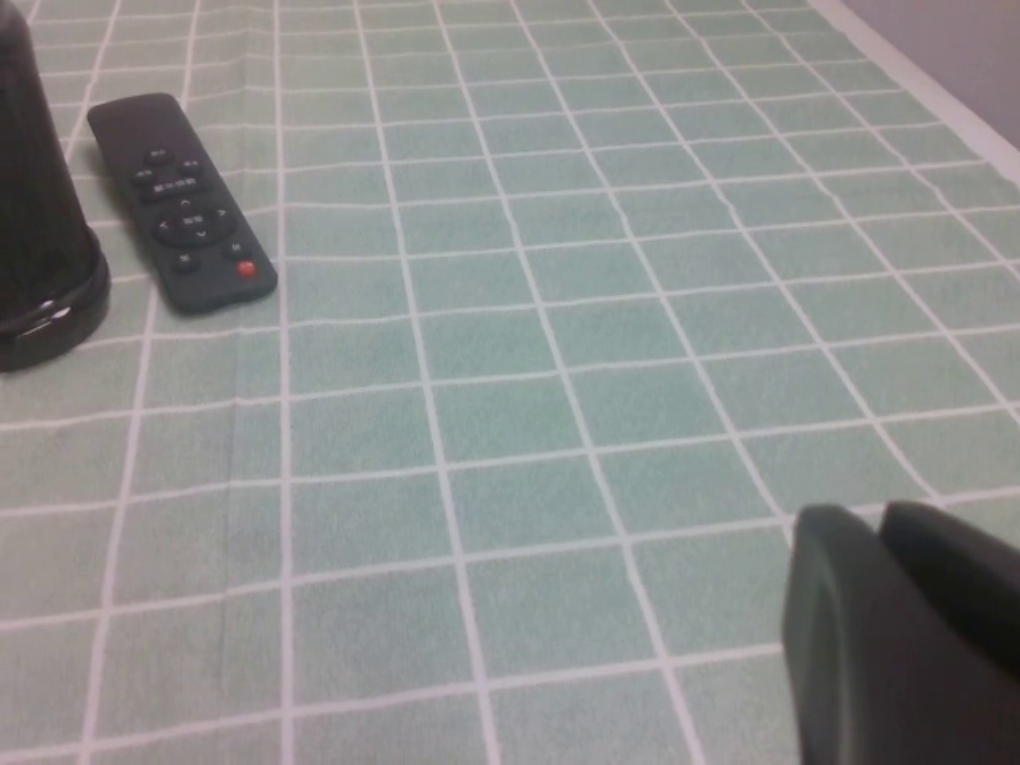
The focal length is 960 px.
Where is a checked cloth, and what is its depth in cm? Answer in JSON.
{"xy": [558, 367], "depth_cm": 38.2}
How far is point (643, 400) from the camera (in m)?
0.369
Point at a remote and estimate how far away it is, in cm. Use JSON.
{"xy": [180, 198], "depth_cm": 43.0}
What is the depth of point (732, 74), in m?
0.601
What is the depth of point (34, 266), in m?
0.347
